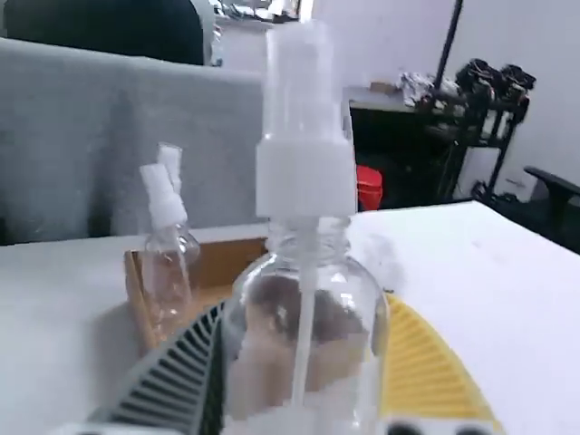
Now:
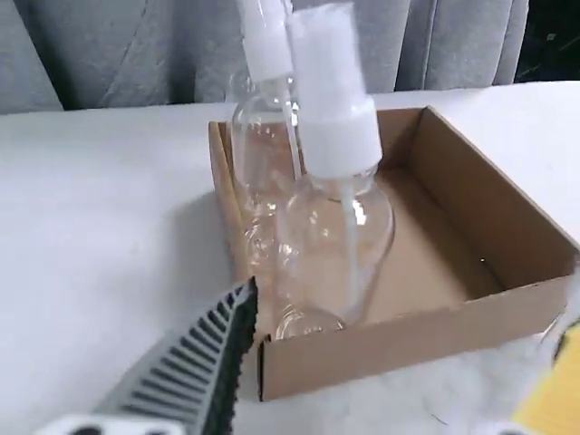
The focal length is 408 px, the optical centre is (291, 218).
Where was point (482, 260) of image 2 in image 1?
hidden
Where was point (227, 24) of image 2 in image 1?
[139, 179]
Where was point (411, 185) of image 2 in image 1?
hidden
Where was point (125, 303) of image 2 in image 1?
[52, 391]
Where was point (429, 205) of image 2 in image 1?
hidden
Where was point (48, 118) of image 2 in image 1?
out of view
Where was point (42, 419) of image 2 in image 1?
out of view
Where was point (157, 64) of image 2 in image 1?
[80, 208]
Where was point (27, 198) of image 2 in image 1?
out of view
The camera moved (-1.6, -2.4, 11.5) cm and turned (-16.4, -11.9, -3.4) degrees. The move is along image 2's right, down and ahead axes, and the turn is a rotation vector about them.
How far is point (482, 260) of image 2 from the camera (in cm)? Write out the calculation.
Match in image 1: hidden, so can't triangulate
Depth ≈ 24.5 cm
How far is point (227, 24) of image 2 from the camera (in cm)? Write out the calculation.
Match in image 1: (139, 179)
Lens distortion: small
With the camera's turn undone = (139, 179) rotated by (16.4, 11.9, 3.4) degrees = (229, 53)
Parallax in y = 53 − 24 = 29 px
Pixels from centre = 53 − 218 = -165 px
Depth = (focal length × move down − pixels from centre × move ahead) / parallax = (408 × (-2.4) − (-165) × 11.5) / 29 = (-979.2 − (-1897.5)) / 29 = 918.3 / 29 = 31.7 cm
